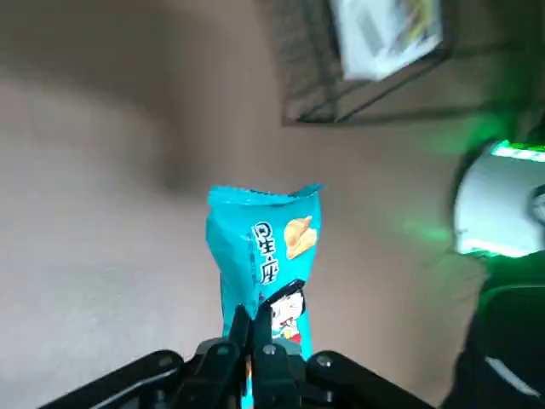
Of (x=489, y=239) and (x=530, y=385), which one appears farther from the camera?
(x=530, y=385)

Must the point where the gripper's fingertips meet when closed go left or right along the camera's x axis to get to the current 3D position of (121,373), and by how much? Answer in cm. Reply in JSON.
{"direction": "left", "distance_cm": 3.7}

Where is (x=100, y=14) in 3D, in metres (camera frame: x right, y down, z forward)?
(-0.104, -0.115, 0.197)

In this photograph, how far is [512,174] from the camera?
458 mm

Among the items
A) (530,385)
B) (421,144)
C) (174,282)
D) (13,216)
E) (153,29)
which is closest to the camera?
(13,216)

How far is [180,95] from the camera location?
0.23m

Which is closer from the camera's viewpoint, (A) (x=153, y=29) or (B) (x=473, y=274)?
(A) (x=153, y=29)

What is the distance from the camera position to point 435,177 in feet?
1.50

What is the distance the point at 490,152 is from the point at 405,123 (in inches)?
8.16

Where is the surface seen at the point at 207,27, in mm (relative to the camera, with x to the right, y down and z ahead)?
(-47, -128, 235)

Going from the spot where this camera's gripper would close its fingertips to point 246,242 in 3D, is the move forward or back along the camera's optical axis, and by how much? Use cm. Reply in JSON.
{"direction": "back", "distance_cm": 3.1}

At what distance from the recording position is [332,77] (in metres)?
0.31

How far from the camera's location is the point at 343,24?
0.27m

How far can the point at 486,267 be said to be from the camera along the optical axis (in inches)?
25.54

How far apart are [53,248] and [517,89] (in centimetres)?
68.0

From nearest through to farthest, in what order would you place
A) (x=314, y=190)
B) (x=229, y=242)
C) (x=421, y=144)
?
(x=229, y=242)
(x=314, y=190)
(x=421, y=144)

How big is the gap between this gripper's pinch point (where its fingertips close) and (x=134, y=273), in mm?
130

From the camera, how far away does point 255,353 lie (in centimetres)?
10.7

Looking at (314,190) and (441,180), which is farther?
(441,180)

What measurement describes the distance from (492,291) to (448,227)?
251 mm

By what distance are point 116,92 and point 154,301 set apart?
0.15m

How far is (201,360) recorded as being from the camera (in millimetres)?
104

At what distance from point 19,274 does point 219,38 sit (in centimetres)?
20.7

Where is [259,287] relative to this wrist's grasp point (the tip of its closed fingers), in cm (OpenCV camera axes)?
(0.3, -2.2, -2.5)

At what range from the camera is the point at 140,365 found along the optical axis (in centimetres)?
10.1

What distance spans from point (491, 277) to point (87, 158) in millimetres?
732

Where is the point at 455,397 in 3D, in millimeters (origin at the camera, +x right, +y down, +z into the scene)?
(372, 393, 670)
